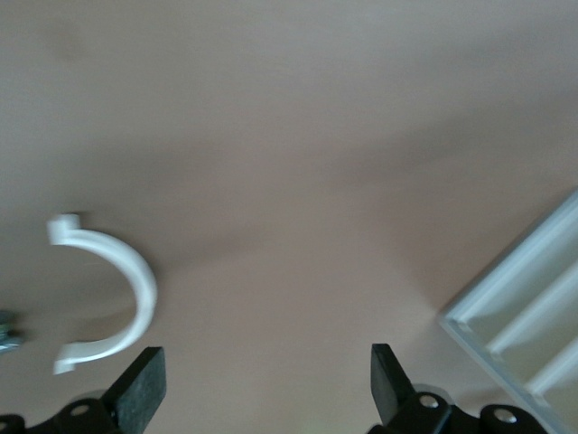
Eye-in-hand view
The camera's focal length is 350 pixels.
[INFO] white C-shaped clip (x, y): 144,291
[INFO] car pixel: No car in this image
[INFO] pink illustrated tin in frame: No
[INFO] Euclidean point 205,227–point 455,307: 37.2 cm
